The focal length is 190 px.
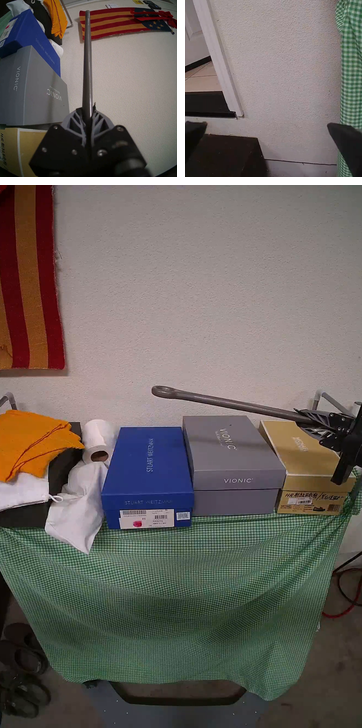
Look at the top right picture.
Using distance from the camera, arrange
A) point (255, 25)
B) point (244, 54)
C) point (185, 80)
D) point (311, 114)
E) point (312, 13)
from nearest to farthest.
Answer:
point (312, 13)
point (255, 25)
point (244, 54)
point (311, 114)
point (185, 80)

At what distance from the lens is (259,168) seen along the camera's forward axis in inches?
33.65

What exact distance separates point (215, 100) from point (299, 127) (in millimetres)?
406

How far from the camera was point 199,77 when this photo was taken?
120.2 cm

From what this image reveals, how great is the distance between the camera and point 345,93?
0.270 metres

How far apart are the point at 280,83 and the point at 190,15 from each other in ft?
3.319

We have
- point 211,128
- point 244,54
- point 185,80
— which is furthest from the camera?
point 185,80

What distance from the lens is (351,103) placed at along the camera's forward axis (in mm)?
272

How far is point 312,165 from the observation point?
858mm

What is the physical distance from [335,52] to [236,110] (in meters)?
0.438

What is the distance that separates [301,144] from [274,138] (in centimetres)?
11.4

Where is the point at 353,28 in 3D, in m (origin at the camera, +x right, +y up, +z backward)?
(0.097, 0.071, -0.221)

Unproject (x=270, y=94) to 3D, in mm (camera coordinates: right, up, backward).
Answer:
(-11, -25, -701)

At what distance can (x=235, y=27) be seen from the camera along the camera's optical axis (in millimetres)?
604

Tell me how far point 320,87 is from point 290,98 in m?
0.116

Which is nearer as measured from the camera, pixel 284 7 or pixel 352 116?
pixel 352 116

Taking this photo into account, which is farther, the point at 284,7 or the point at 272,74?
the point at 272,74

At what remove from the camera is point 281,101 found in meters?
0.704

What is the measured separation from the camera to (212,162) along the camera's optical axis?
2.476 ft

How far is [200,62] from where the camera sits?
1428 millimetres

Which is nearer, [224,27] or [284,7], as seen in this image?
[284,7]

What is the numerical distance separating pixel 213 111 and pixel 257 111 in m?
0.207

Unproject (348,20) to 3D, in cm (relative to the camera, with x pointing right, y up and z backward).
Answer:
(9.3, 8.3, -22.7)
